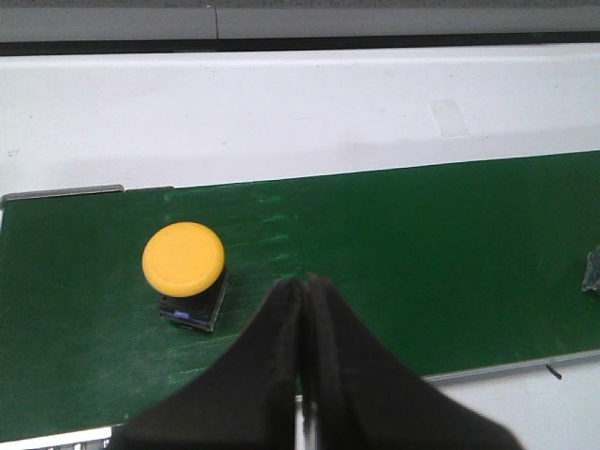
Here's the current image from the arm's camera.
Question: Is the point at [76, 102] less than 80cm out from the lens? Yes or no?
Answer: yes

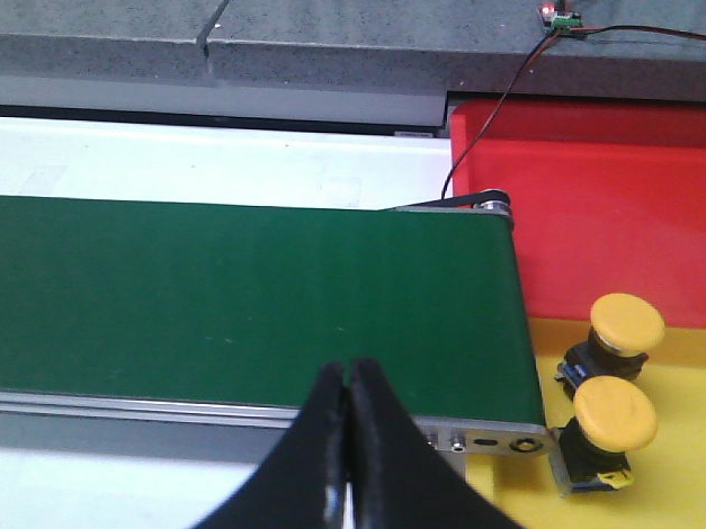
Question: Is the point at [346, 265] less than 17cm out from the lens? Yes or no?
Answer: no

